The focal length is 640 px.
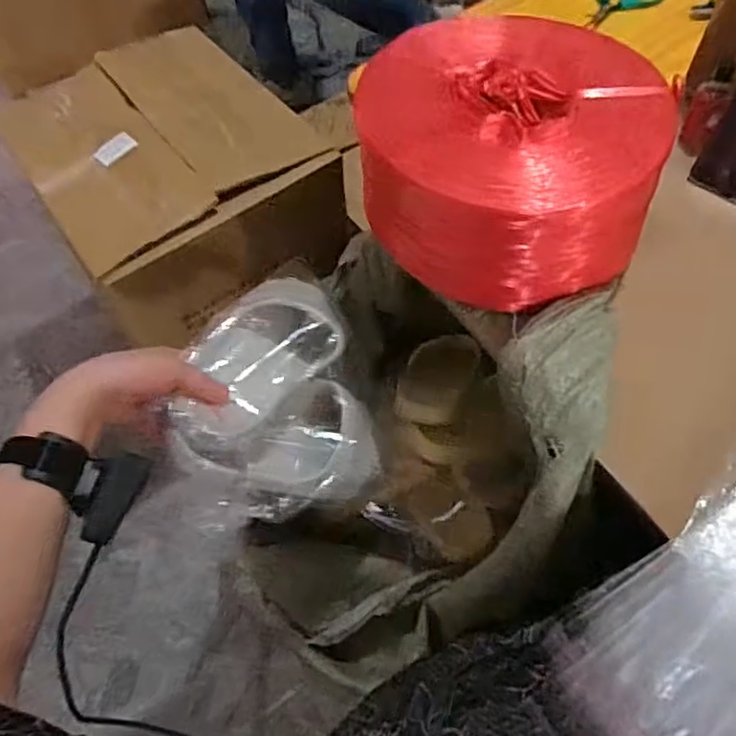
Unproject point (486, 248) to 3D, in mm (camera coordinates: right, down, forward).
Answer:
(109, -109, 590)

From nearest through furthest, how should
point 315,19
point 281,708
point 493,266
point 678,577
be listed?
1. point 678,577
2. point 493,266
3. point 281,708
4. point 315,19

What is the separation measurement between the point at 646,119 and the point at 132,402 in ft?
1.564

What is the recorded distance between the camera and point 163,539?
1.135m

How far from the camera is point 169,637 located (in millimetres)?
1102

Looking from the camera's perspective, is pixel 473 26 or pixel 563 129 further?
pixel 473 26

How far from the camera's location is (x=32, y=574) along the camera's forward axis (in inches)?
16.76

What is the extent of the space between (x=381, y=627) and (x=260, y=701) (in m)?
0.383

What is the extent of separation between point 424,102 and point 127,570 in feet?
3.065

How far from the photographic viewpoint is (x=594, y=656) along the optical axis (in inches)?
17.90

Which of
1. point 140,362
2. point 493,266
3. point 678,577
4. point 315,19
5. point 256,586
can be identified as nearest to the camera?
point 678,577

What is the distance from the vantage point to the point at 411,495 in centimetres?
81.5

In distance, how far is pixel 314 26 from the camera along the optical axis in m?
2.094

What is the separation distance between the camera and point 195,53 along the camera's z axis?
3.342 feet

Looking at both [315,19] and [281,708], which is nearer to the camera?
[281,708]

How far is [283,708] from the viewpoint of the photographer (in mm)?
1047

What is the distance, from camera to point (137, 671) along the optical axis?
1087 millimetres

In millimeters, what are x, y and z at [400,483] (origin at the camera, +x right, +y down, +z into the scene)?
(42, 146, 816)

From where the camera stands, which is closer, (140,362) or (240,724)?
(140,362)

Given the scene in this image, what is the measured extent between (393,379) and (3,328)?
136.3 centimetres

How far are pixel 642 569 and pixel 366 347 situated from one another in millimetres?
426

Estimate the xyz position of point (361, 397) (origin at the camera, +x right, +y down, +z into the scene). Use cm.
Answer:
(-0.8, 3.6, 79.5)

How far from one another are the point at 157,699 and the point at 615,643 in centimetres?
89.3
